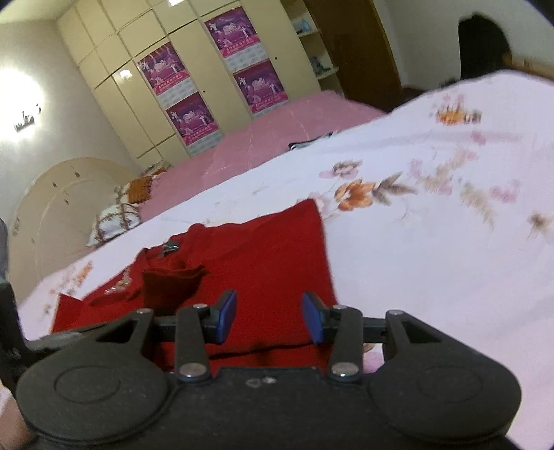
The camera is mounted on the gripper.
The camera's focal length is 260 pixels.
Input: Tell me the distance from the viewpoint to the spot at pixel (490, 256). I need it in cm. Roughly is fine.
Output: 16 centimeters.
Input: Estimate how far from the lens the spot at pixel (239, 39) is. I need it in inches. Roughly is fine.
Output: 73 inches.
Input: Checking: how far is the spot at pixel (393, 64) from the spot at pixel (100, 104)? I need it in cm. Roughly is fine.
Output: 343 centimeters.
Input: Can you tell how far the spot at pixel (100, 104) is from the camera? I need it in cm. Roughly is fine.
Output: 197 centimeters.
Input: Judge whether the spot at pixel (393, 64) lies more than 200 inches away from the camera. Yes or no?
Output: No.
